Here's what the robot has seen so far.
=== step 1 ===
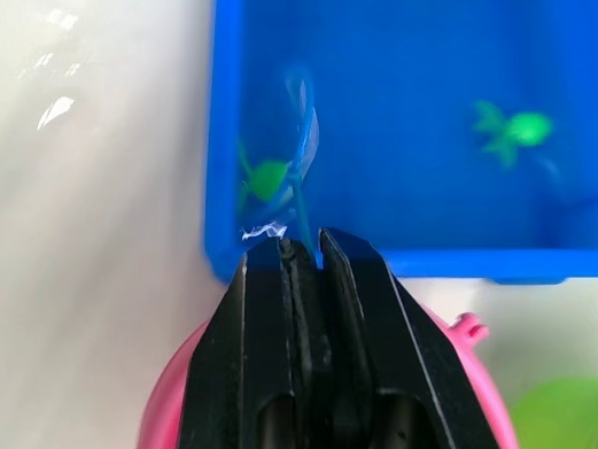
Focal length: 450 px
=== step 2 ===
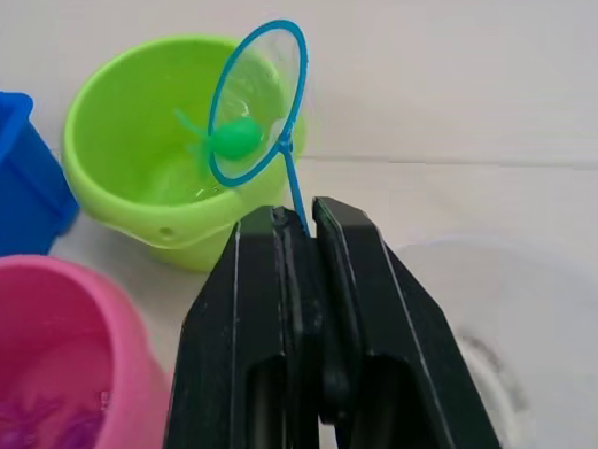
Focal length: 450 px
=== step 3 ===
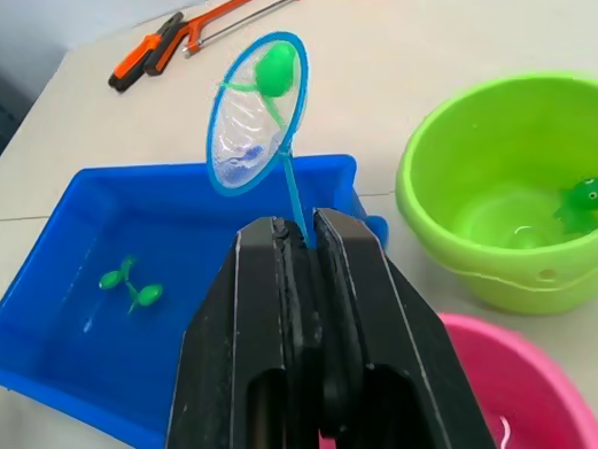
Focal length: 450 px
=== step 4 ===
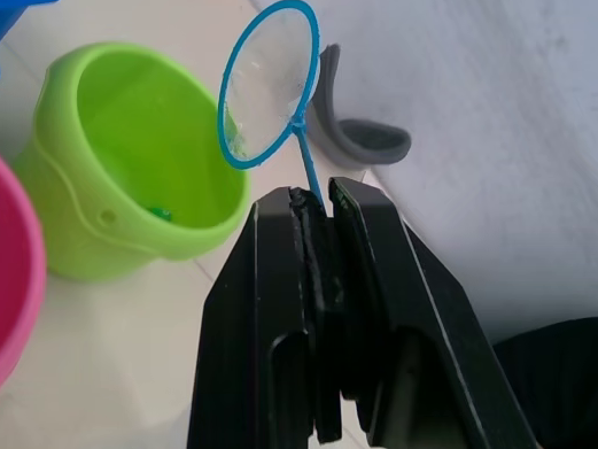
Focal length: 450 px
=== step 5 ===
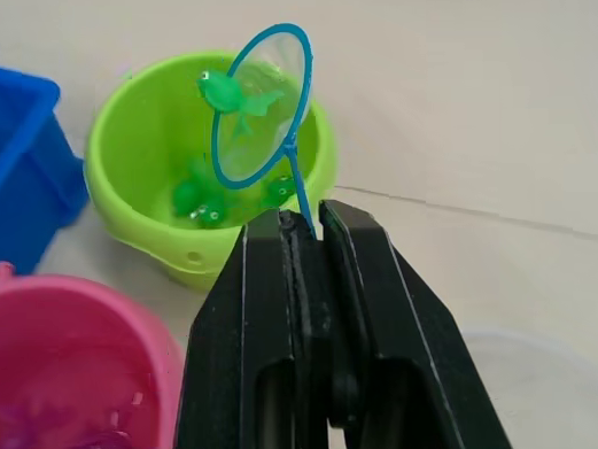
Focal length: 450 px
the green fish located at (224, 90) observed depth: 7.7 inches
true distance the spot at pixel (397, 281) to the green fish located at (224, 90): 6.0 inches
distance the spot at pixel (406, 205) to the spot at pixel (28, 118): 9.3 inches
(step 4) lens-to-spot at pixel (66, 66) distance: 7.9 inches
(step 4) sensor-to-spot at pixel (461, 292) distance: 2.6 inches
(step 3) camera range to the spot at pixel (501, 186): 11.2 inches
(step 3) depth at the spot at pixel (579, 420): 6.4 inches
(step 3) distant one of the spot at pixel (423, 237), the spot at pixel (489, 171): the spot at pixel (489, 171)
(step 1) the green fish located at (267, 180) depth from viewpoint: 8.0 inches
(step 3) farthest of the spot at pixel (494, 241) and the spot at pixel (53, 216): the spot at pixel (53, 216)
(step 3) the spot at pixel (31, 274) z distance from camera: 14.7 inches
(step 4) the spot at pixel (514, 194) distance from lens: 28.4 inches
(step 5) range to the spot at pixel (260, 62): 8.0 inches
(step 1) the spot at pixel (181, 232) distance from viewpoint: 8.9 inches
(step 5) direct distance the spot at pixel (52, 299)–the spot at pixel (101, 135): 3.3 inches
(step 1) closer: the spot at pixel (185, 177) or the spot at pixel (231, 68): the spot at pixel (231, 68)
